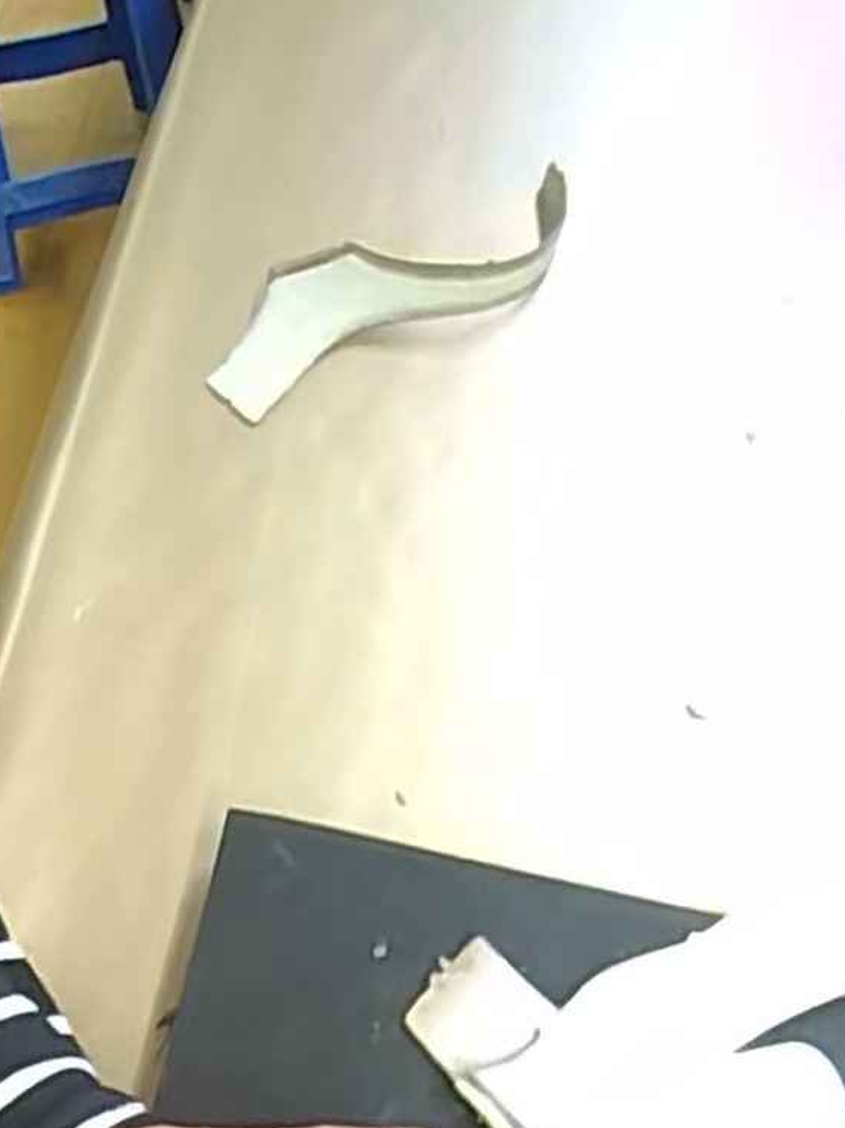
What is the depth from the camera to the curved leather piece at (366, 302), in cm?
42.8
